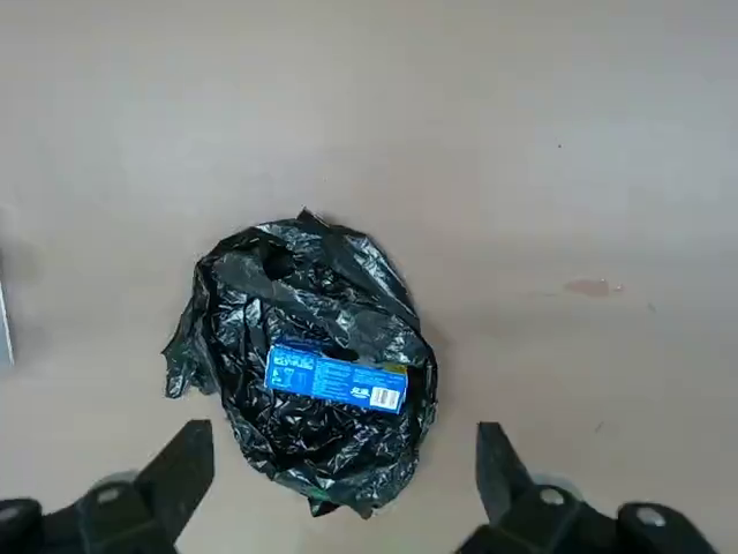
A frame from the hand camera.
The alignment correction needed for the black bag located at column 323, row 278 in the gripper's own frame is five centimetres to the left and one centimetre up.
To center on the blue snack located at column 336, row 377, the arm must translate left.
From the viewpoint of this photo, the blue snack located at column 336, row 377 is fifty-six centimetres away.
